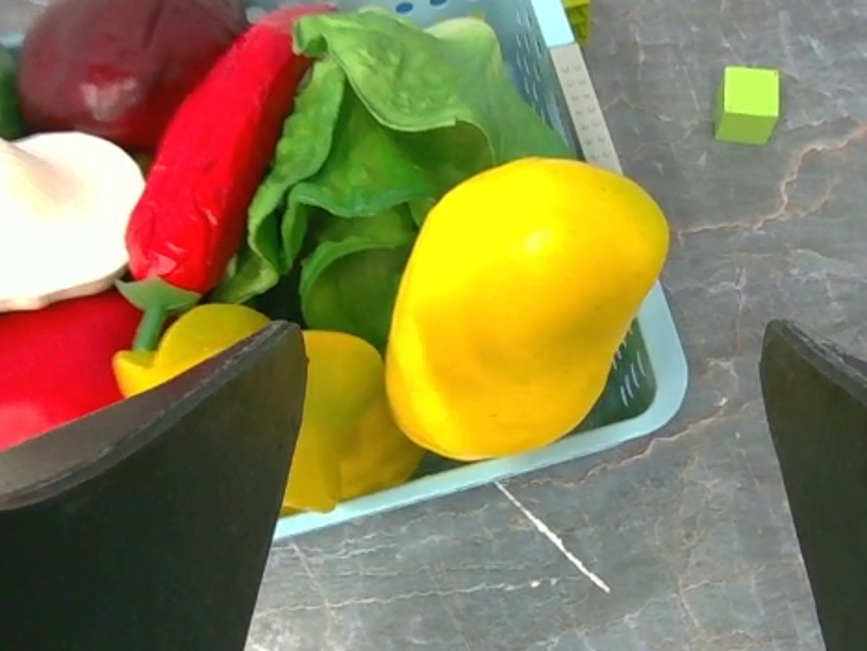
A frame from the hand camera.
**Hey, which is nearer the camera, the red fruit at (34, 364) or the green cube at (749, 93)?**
The red fruit.

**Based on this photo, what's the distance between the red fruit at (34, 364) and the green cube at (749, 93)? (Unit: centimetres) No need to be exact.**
~29 centimeters.

